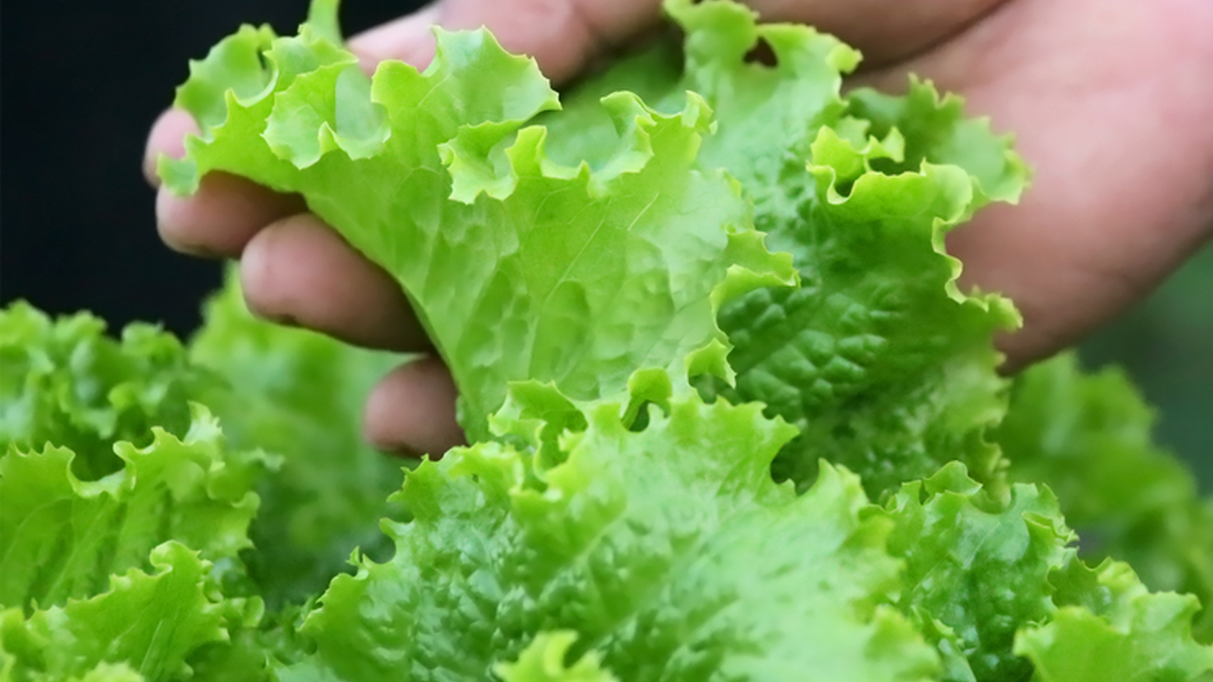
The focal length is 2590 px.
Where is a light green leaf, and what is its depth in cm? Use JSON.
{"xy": [502, 212], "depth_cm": 36.1}
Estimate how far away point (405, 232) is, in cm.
37.4
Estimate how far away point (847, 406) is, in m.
0.38
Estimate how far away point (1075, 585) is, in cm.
34.9
